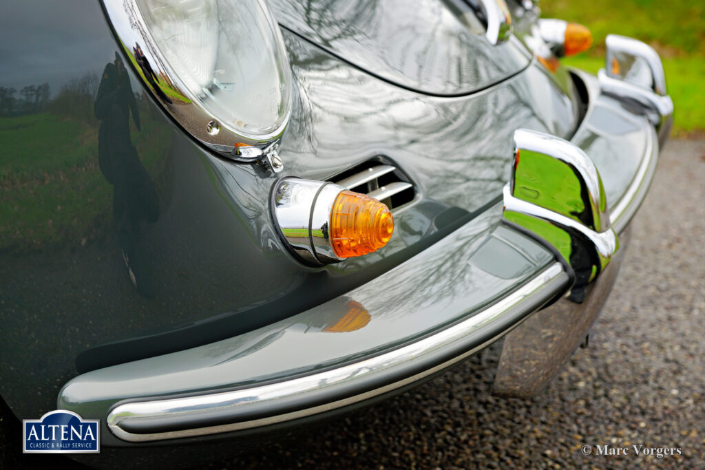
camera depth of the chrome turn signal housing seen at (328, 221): 85cm
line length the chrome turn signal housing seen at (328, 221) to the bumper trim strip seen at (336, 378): 14cm
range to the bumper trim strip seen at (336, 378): 82cm
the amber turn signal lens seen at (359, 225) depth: 85cm
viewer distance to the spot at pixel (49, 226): 81cm
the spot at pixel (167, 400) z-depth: 79cm
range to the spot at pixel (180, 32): 82cm
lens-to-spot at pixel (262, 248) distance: 86cm
